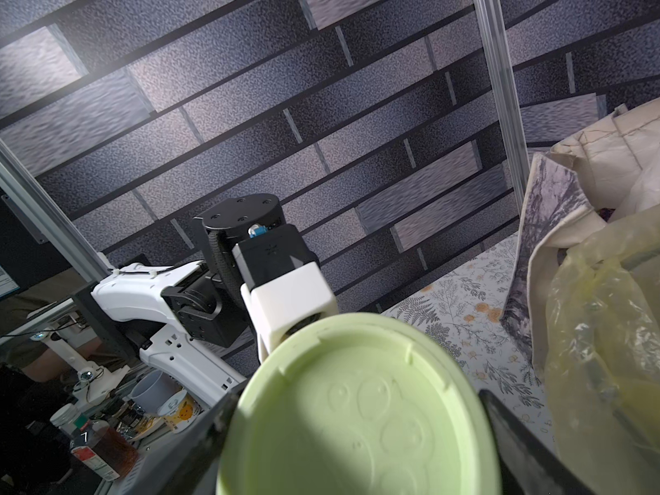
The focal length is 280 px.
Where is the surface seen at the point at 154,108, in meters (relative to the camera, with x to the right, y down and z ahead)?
(-0.342, -0.255, 0.577)

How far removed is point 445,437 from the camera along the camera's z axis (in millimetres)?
79

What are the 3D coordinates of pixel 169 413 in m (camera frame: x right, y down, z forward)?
(-0.398, 0.388, 0.727)

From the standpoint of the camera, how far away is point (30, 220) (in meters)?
0.63

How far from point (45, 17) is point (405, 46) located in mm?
661

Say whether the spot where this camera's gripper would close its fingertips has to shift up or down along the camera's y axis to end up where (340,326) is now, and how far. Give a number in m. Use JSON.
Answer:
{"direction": "up", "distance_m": 0.026}

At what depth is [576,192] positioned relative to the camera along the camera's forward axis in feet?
0.99

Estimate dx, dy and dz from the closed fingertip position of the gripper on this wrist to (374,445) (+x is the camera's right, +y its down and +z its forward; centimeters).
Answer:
(0.5, 0.5, -1.2)

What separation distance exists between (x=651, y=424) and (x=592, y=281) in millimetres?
107

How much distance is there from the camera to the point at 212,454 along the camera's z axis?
8.5 centimetres

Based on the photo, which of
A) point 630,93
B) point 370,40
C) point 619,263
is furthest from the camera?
point 370,40

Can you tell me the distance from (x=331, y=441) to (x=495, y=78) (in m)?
0.84

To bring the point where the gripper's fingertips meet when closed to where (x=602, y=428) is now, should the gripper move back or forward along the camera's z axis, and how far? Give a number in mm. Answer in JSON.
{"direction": "forward", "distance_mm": 32}

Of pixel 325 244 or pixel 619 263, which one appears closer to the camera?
pixel 619 263

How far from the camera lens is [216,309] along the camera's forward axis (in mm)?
258

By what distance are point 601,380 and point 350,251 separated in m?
0.61

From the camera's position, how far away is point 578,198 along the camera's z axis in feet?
0.97

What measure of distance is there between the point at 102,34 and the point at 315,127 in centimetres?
40.0

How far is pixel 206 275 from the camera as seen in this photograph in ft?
0.94

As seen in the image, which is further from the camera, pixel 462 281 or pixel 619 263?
pixel 462 281

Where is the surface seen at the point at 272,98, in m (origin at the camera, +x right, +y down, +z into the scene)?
(-0.120, -0.296, 0.604)

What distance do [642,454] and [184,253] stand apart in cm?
73.3

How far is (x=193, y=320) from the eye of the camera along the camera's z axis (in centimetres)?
28.0

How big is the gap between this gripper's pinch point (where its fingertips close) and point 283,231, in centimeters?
8.0

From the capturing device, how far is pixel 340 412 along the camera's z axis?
8.9 cm

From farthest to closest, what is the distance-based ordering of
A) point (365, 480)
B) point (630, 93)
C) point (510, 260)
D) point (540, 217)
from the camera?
point (510, 260)
point (630, 93)
point (540, 217)
point (365, 480)

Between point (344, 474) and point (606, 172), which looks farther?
point (606, 172)
